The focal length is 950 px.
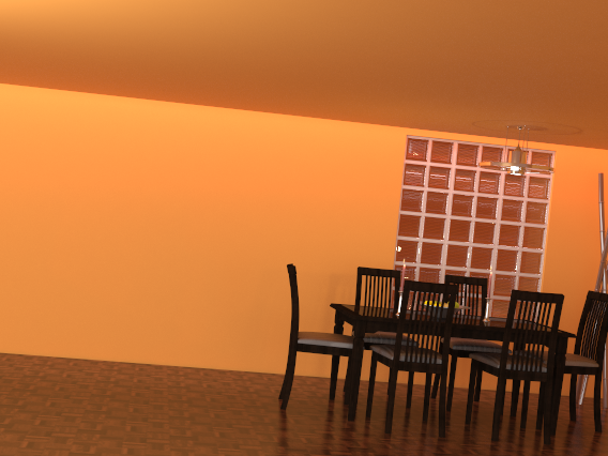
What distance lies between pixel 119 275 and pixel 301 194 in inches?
52.9

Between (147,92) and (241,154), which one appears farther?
(241,154)

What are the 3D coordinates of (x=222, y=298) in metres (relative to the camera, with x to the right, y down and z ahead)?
(-0.56, 0.47, 6.40)

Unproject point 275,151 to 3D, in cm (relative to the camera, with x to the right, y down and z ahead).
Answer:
(-19, -52, 644)

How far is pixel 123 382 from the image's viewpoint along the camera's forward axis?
557cm

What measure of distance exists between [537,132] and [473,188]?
1.02m

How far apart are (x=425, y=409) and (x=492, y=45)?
8.53 ft

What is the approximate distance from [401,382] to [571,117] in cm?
244

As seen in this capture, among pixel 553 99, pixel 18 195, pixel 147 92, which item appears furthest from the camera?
pixel 18 195

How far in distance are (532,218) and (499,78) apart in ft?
9.60

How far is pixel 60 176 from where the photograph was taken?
20.4ft

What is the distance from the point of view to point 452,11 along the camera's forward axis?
9.43ft

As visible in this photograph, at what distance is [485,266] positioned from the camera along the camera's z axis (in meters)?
6.69

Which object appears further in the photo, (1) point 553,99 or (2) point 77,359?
(2) point 77,359

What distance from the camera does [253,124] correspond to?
6414mm

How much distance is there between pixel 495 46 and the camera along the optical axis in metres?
3.33

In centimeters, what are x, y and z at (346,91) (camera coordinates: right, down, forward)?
(21, -68, 475)

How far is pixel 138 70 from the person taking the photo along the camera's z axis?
15.3ft

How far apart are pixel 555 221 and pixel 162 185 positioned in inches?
109

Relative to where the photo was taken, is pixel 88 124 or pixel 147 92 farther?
pixel 88 124

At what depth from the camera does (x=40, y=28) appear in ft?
12.4

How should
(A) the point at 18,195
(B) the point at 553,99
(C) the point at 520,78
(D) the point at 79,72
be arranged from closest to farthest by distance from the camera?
(C) the point at 520,78 → (B) the point at 553,99 → (D) the point at 79,72 → (A) the point at 18,195

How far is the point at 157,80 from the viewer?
4991 mm
